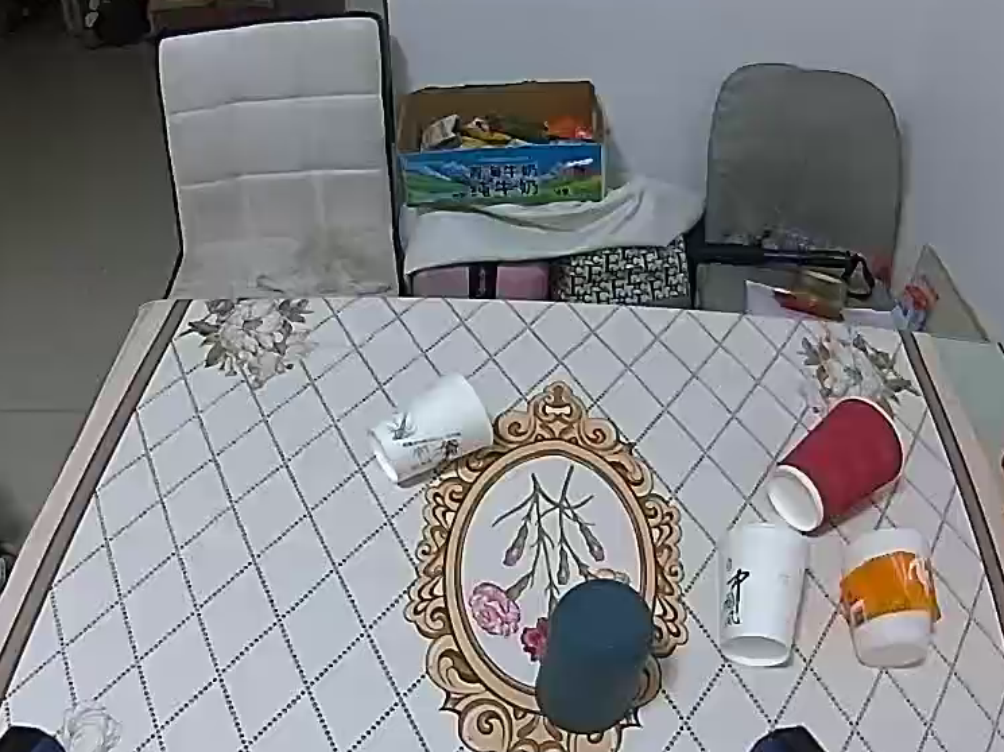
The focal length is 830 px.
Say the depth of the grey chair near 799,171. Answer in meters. 1.326 m
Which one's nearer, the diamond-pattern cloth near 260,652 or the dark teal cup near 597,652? the dark teal cup
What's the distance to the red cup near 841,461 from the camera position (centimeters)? 61.2 cm
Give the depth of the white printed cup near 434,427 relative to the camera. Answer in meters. 0.671 m
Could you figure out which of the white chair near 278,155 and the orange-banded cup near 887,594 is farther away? the white chair
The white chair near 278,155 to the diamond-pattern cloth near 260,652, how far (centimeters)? 106.6 cm
